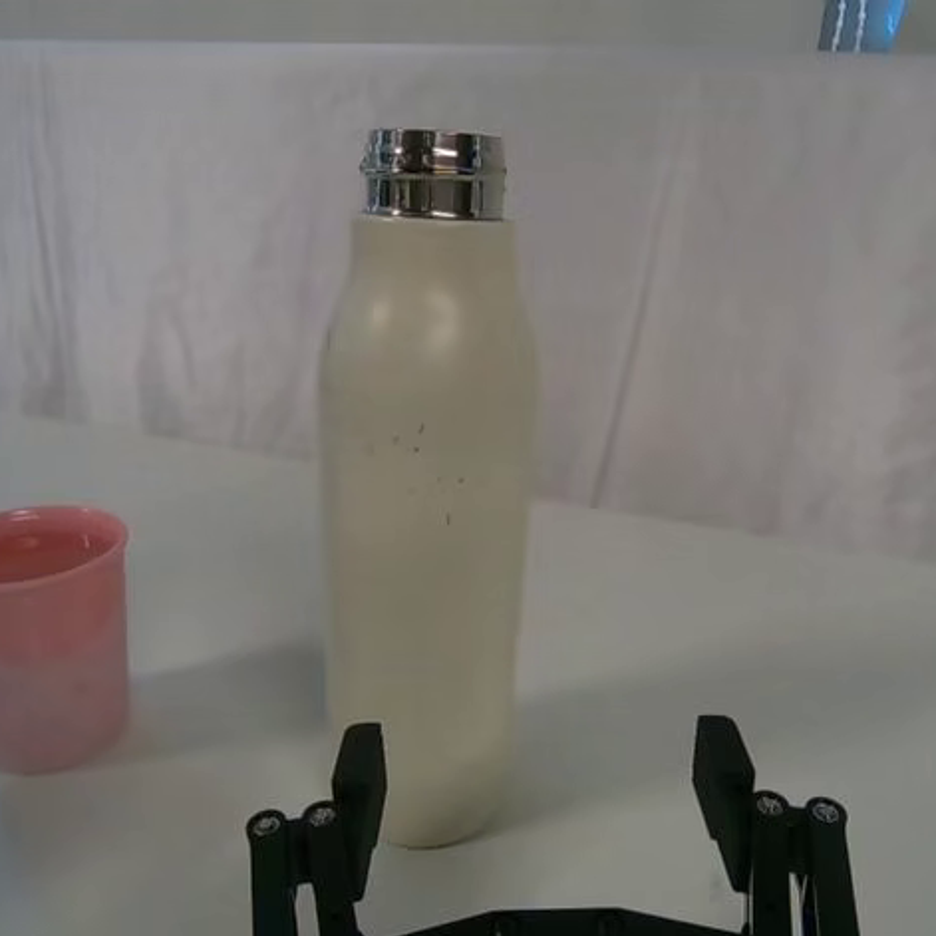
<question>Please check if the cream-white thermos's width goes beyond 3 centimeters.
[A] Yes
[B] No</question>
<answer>[A]</answer>
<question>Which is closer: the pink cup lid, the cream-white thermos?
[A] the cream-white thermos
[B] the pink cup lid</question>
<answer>[A]</answer>
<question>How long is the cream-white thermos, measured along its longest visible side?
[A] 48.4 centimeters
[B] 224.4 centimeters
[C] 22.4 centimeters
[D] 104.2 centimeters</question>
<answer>[C]</answer>
